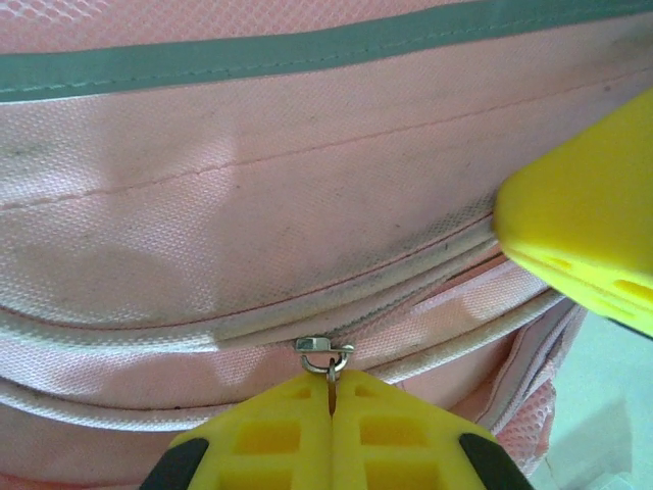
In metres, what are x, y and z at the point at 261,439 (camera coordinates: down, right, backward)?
(0.034, -0.012, -0.070)

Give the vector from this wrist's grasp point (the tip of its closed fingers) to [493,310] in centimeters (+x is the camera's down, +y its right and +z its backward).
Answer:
(-1.8, 4.2, -1.1)

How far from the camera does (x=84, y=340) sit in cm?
7.5

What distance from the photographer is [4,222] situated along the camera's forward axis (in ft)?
0.211

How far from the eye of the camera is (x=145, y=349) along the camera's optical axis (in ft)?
0.258

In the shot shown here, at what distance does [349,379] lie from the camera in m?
0.085

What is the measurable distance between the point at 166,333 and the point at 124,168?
0.106ft

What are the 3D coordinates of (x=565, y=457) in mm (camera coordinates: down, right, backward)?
(135, 151, -251)

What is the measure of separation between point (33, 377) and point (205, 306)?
0.117 feet

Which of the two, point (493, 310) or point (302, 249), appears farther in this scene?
point (493, 310)

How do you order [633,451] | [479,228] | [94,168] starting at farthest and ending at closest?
1. [633,451]
2. [479,228]
3. [94,168]

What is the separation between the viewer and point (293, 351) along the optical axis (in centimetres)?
8.9

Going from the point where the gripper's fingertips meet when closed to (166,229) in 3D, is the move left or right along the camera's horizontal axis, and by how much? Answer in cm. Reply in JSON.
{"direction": "left", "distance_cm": 3.1}

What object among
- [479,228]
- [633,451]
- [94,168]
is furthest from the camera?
[633,451]

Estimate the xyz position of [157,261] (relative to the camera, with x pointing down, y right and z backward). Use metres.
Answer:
(0.003, -0.032, -0.075)

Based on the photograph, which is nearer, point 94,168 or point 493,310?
point 94,168

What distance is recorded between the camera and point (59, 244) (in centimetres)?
6.9

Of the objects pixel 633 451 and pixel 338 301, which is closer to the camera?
pixel 338 301

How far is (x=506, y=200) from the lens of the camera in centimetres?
8.6

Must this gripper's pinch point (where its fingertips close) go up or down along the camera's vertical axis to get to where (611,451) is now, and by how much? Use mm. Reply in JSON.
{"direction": "down", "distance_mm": 105}

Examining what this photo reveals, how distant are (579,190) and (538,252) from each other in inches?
0.53

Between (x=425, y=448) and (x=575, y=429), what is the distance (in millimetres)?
260

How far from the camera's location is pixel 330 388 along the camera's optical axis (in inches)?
3.23

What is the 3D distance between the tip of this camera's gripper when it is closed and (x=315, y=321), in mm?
20

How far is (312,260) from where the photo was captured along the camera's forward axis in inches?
3.29

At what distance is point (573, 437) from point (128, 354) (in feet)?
0.930
